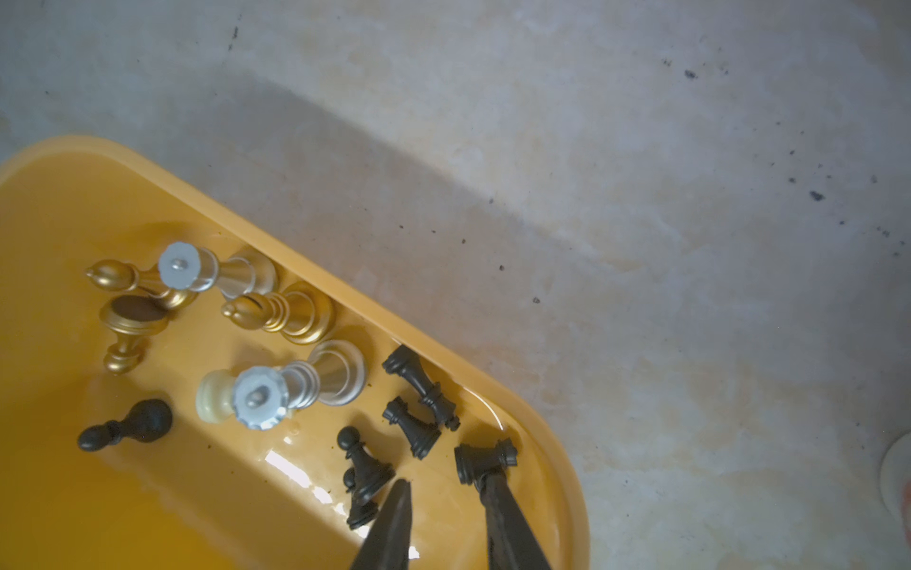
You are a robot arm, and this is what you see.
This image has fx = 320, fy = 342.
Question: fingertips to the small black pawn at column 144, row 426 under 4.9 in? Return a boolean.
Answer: false

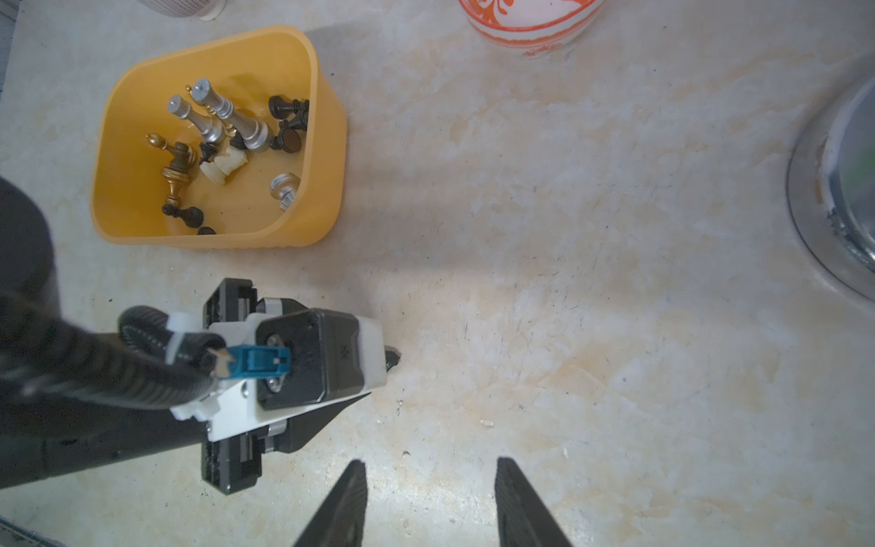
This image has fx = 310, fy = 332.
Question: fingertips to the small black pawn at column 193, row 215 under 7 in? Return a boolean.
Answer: false

